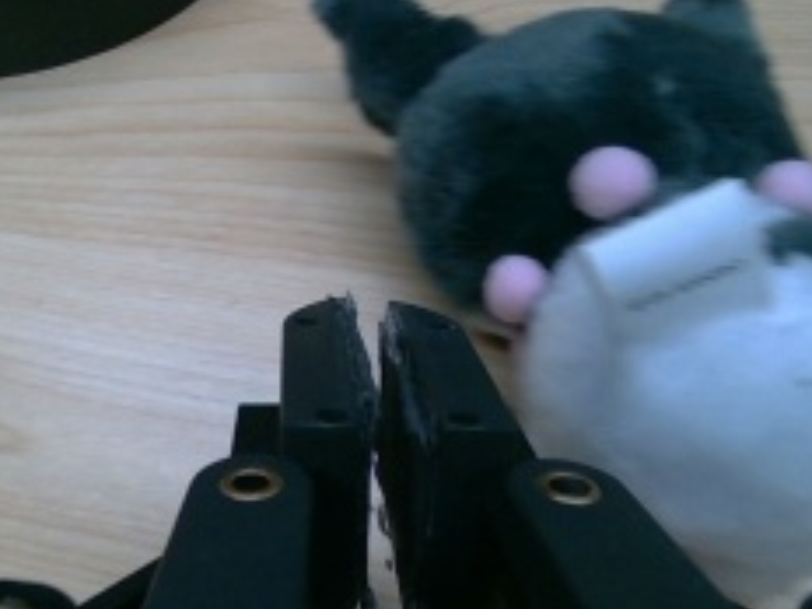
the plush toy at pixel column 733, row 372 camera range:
85 mm
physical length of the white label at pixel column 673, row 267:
19 mm
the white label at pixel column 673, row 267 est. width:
13 mm
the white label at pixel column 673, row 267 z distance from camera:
83 mm
